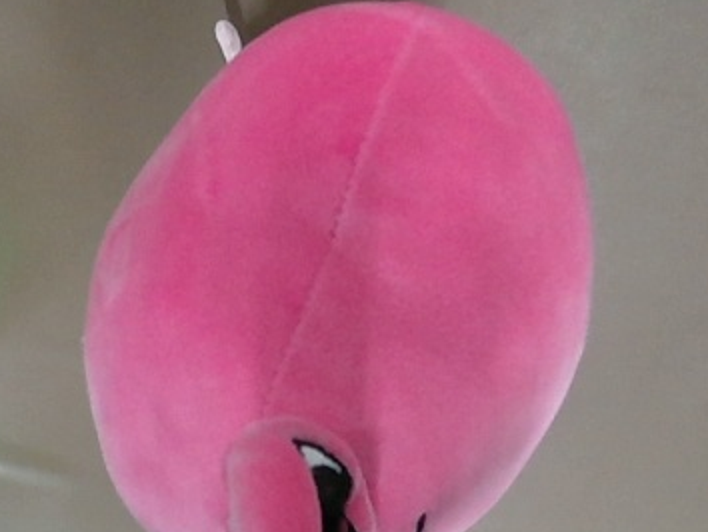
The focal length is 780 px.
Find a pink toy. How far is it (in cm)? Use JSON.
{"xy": [345, 265], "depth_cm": 17.2}
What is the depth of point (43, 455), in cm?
96.2
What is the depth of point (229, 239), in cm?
17.8
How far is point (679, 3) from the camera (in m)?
0.472
